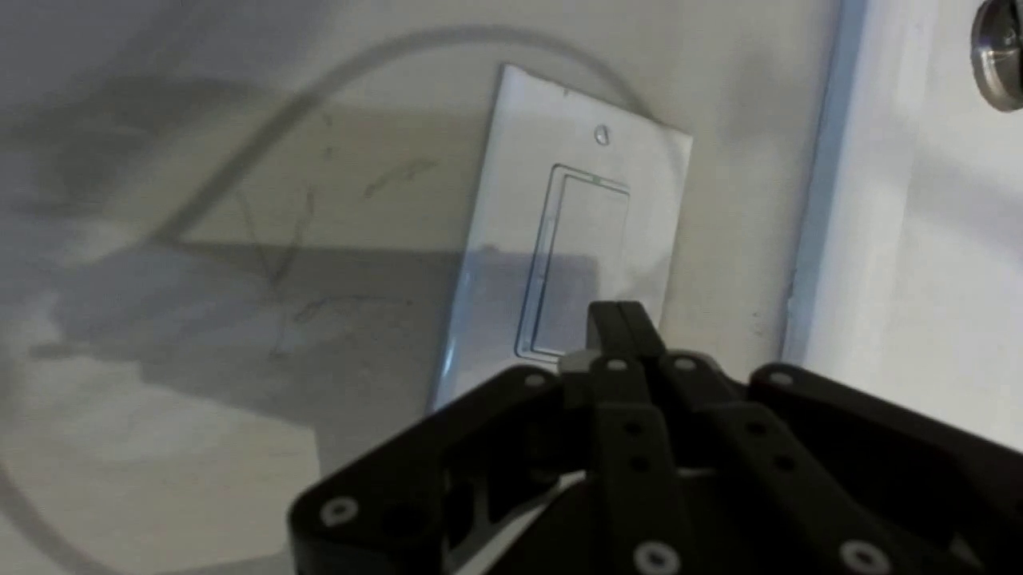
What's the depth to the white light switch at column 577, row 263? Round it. Around 20 centimeters
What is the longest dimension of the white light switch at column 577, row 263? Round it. Around 6 centimeters
